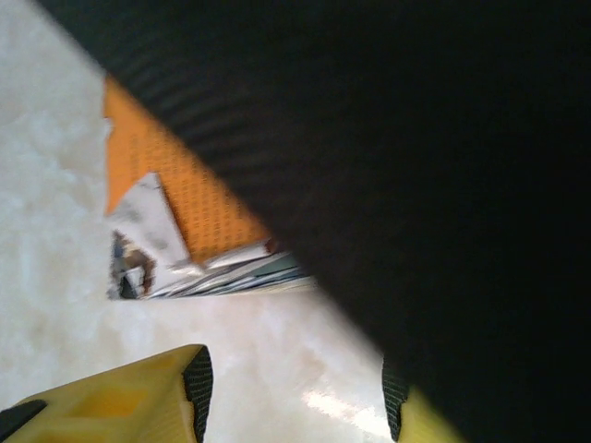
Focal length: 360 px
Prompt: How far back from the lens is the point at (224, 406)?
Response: It's about 15.9 centimeters away.

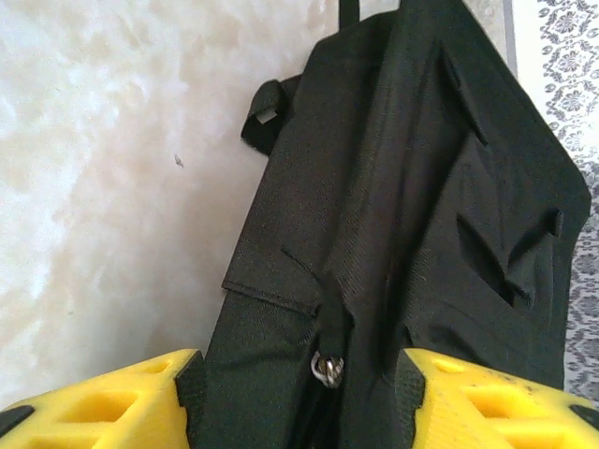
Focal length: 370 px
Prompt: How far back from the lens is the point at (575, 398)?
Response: It's about 6.5 centimeters away.

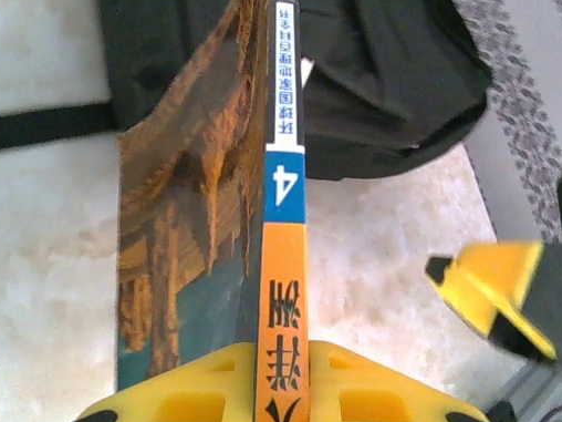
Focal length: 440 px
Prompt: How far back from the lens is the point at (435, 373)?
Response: It's about 49.0 centimeters away.

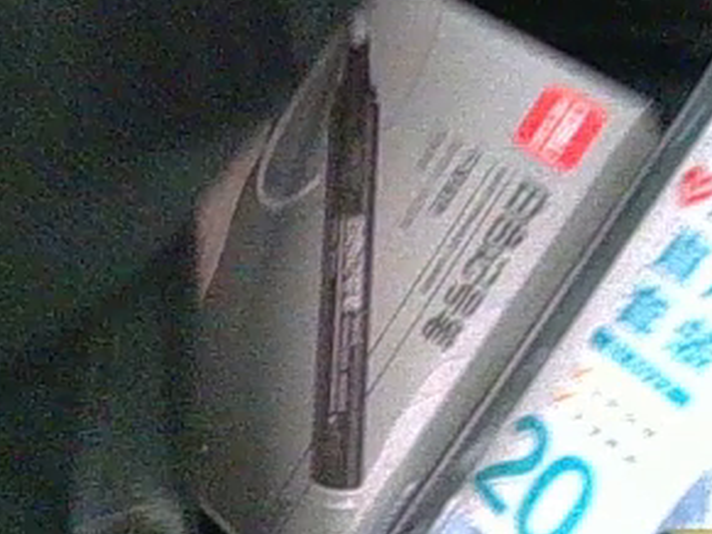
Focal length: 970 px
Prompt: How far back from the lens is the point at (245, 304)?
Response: It's about 25.2 centimeters away.

